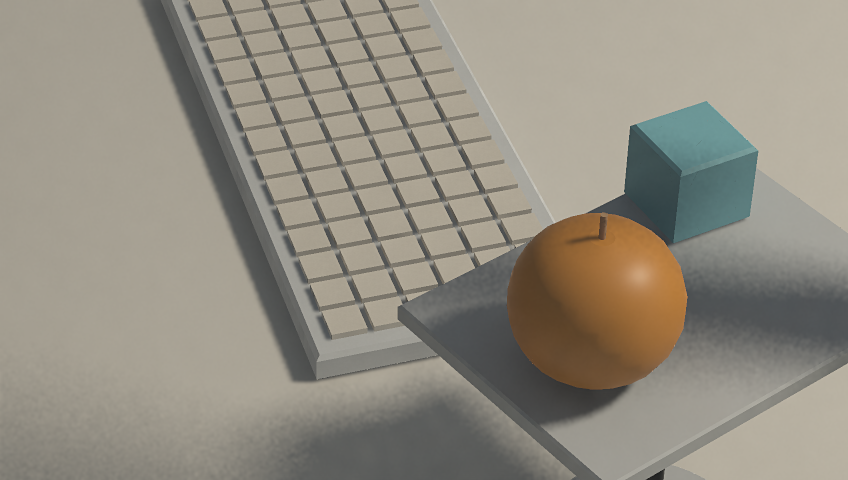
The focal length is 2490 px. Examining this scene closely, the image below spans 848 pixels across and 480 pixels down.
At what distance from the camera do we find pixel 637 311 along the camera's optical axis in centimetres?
84.2

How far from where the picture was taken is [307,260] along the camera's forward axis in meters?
1.102

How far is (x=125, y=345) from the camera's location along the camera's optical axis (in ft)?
3.551

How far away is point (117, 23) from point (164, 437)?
304 mm

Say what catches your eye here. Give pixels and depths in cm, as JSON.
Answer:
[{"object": "keyboard", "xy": [357, 160], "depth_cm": 115.9}]

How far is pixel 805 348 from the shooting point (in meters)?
0.897

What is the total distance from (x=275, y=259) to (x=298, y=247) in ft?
0.038

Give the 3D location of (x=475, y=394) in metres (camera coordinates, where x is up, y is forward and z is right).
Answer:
(-0.066, 1.063, 0.022)

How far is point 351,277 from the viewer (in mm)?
1096

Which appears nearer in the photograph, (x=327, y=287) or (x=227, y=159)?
(x=327, y=287)

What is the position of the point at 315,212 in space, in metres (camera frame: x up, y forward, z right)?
(0.012, 1.128, -0.049)

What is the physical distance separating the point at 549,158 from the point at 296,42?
14.2 centimetres

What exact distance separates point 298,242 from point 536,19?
9.15 inches

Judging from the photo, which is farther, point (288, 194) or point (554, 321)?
point (288, 194)

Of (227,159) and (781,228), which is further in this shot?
(227,159)

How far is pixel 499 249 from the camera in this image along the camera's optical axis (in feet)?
3.644

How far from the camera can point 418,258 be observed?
1.105 metres

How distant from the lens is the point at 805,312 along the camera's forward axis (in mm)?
912
